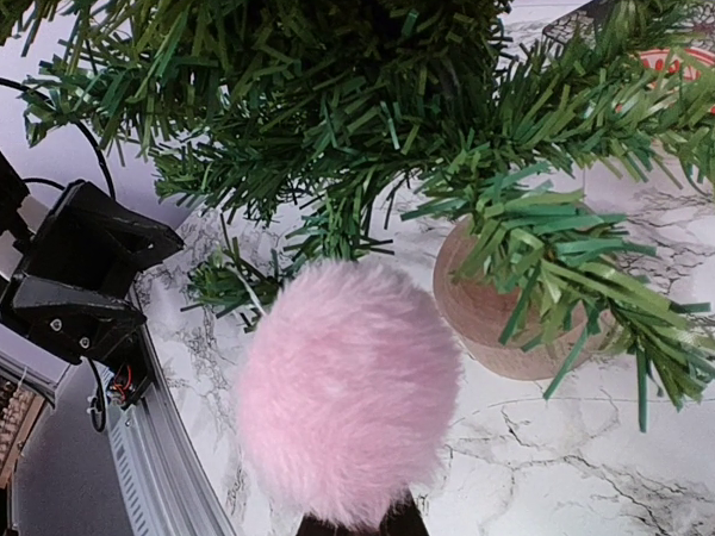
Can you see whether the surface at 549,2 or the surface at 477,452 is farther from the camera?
the surface at 549,2
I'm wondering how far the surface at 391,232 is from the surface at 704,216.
approximately 0.259 m
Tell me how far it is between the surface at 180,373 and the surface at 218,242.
approximately 0.199 m
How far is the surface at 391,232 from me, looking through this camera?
approximately 0.366 m
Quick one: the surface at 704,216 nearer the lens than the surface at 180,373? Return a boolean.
true
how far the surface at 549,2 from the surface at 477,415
approximately 0.587 m
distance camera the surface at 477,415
approximately 0.232 m
